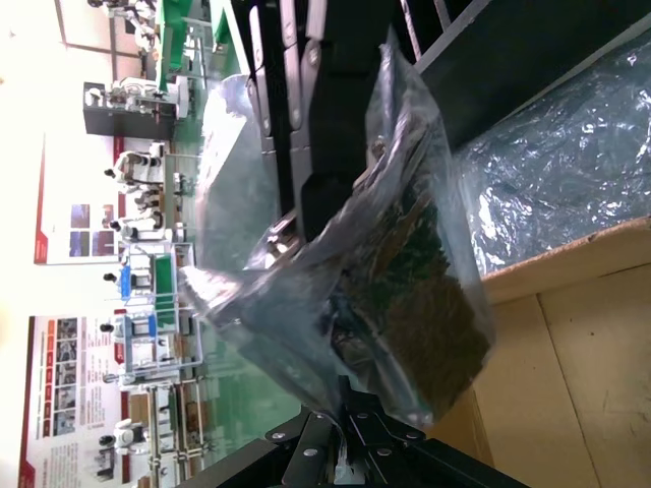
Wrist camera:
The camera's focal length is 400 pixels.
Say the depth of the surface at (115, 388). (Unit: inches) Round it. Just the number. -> 247
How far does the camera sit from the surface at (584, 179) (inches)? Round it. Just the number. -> 14
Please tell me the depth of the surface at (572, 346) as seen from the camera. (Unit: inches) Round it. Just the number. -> 15
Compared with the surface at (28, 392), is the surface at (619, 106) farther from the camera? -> no
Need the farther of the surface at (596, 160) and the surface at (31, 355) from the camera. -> surface at (31, 355)
